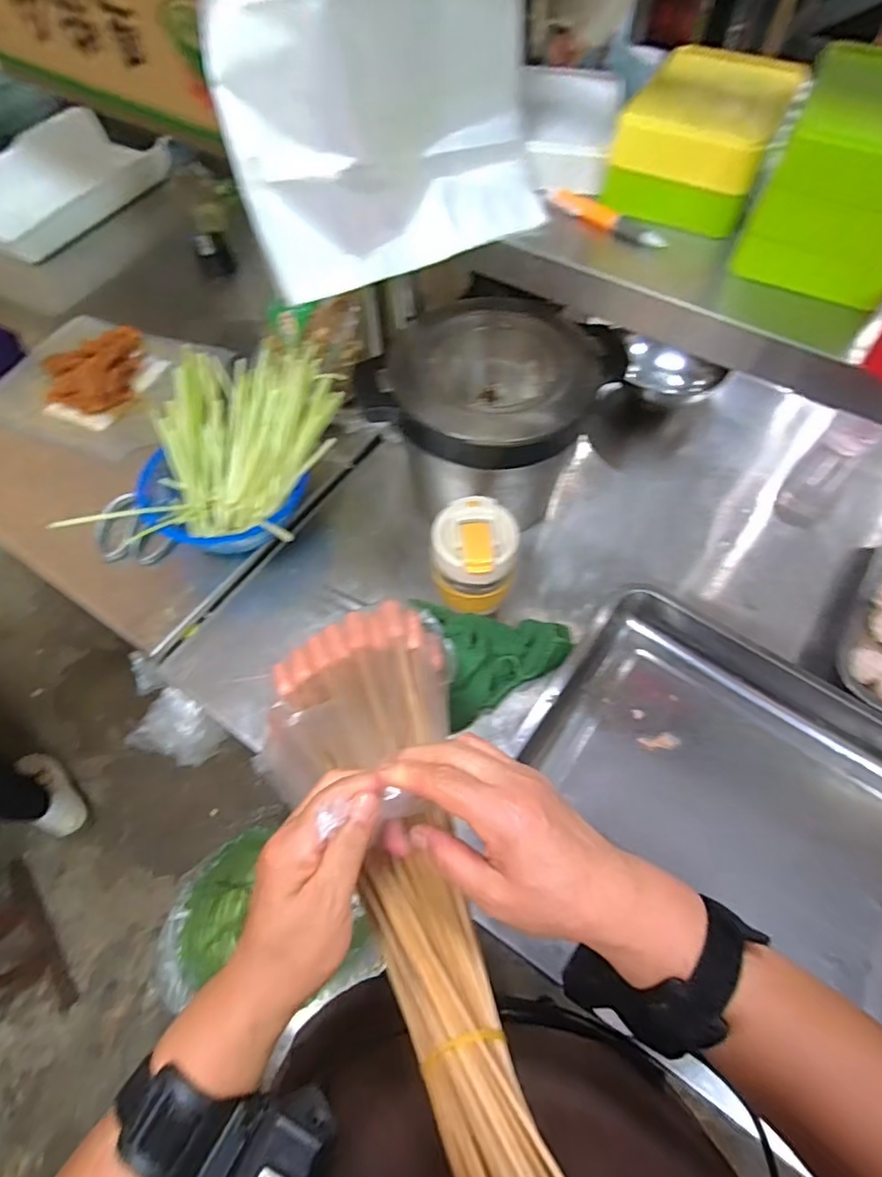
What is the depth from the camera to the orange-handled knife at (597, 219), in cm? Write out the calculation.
Opposite edges: (544, 190), (664, 247)
Actual size across the view: about 11.3 cm
Size in pixels = sqrt((664 - 544)^2 + (247 - 190)^2) = 133 px
Focal length: about 560 px
Distance = focal length * actual size / size in pixels = 560 * 11.3 / 133 = 47.6 cm
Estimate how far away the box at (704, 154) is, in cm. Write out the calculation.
Opposite edges: (738, 52), (653, 226)
Actual size across the view: about 16.6 cm
Size in pixels = sqrt((738 - 653)^2 + (226 - 52)^2) = 194 px
Distance = focal length * actual size / size in pixels = 560 * 16.6 / 194 = 47.9 cm
